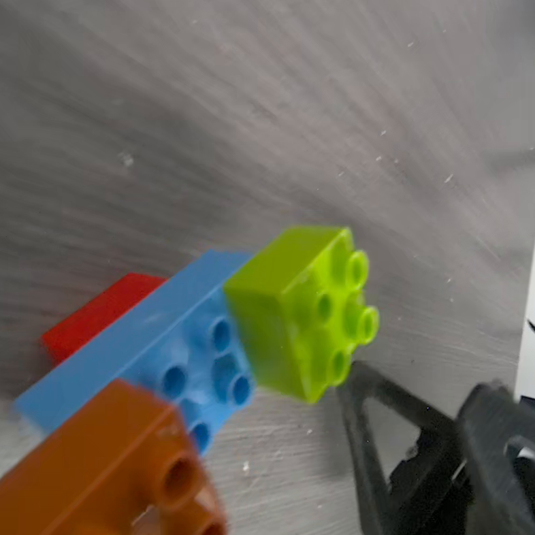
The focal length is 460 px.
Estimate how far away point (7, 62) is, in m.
0.107
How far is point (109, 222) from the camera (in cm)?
13.0
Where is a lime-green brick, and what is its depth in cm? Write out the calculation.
Position in the image: (301, 312)
Endpoints: (280, 235), (336, 384)
Apparent size = √((336 − 280)² + (384 − 235)²) = 159 px
True size ≈ 3.9 cm
Distance = focal length × true size / apparent size = 460 × 3.9 / 159 = 11.3 cm
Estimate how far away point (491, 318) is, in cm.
46.0
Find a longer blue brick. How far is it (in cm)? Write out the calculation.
Position in the image: (170, 346)
Endpoints: (122, 317), (213, 435)
Apparent size = √((213 − 122)² + (435 − 317)²) = 149 px
True size ≈ 3.4 cm
Distance = focal length × true size / apparent size = 460 × 3.4 / 149 = 10.5 cm
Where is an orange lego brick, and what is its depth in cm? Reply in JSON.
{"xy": [102, 519], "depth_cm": 6.9}
